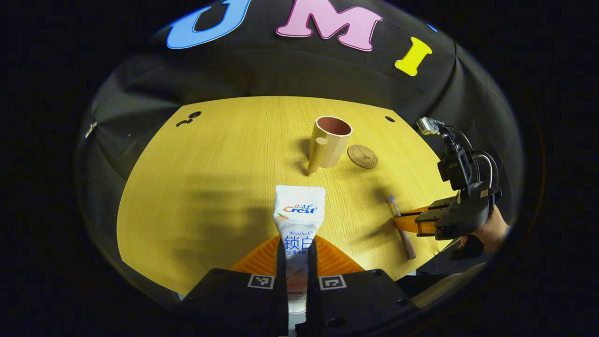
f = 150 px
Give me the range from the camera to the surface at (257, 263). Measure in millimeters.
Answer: 82 millimeters
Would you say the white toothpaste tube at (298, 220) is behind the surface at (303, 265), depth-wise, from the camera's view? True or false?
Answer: true
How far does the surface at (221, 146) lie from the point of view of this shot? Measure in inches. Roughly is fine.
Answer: 13 inches
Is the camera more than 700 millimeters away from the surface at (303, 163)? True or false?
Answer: false
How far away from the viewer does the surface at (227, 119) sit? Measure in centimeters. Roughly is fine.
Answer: 41 centimeters
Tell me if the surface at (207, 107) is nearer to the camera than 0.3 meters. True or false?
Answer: false
